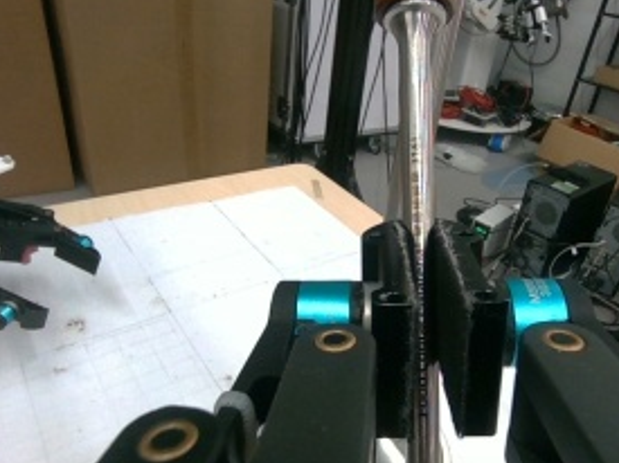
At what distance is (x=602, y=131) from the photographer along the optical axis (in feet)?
8.051

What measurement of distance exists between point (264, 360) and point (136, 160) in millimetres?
2045

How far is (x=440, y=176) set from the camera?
248.9 centimetres

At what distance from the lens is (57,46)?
5.920ft

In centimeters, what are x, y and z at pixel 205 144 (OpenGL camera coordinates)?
(-41.7, 35.6, -208.9)

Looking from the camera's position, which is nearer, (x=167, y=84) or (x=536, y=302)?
(x=536, y=302)

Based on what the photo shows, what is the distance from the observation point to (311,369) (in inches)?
2.45

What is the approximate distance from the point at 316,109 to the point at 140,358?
1.854 m

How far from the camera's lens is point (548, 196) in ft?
5.159

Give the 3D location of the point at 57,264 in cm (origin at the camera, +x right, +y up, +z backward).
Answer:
(-26.4, -3.5, -54.9)

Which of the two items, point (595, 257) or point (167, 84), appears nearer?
point (595, 257)

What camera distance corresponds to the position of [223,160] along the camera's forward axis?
85.33 inches

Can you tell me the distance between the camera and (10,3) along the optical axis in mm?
1660

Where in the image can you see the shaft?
(413, 120)

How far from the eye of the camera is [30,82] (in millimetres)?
1796

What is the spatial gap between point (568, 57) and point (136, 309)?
3403 mm

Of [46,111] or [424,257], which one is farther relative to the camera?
[46,111]

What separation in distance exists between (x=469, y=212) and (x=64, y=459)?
6.272 feet
